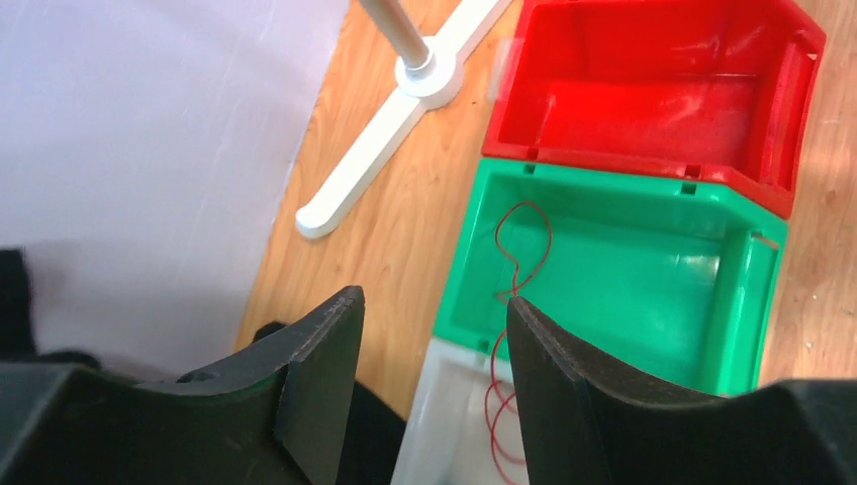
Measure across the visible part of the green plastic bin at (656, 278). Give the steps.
Real size ≈ 18.3 cm
Edge pixels: (458, 243), (771, 299)
Size in pixels = √((771 − 458)² + (299 − 243)²) = 318 px
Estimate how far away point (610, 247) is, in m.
0.314
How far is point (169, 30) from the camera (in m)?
0.326
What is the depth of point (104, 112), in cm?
30.1
